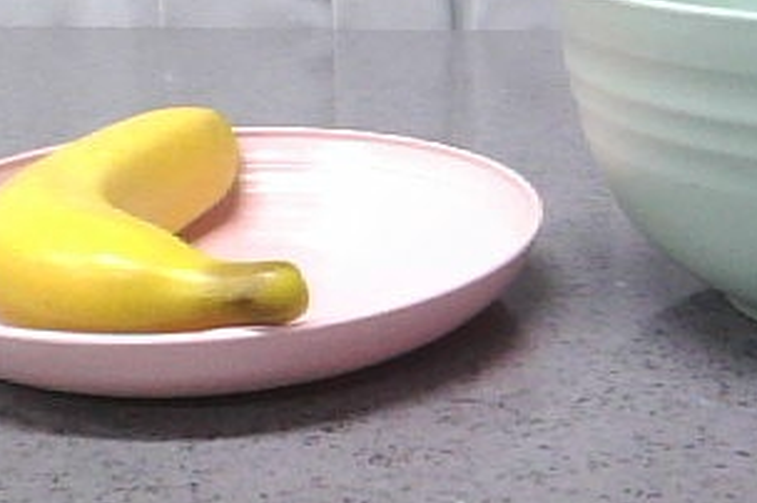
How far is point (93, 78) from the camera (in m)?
0.87
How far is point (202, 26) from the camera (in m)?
0.84
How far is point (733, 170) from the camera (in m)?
0.29
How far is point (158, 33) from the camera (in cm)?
84.2
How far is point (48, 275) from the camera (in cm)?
28.3
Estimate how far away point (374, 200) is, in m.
0.45
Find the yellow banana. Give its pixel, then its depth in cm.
(90, 237), 28.5 cm
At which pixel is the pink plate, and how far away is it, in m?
(399, 232), 0.429 m
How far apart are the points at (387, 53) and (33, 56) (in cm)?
24.7
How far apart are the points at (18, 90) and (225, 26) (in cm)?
15.8
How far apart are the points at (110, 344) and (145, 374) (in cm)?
1.1
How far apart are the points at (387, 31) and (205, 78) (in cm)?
13.1
